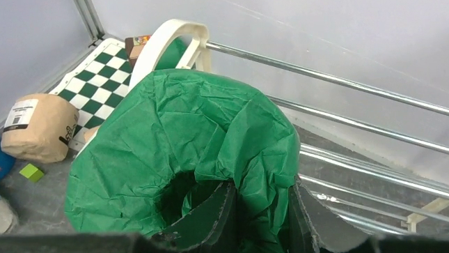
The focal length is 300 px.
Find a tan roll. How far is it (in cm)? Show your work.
Pixel: (41, 121)
Opposite edges: (29, 160), (49, 94)
Size in the image = √((49 − 29)² + (160 − 94)²) = 69 px
True size ≈ 13.9 cm
Depth = focal length × true size / size in the image = 300 × 13.9 / 69 = 60.4 cm
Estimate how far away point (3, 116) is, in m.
0.736
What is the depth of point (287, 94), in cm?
73.8
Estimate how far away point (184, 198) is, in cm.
14.3
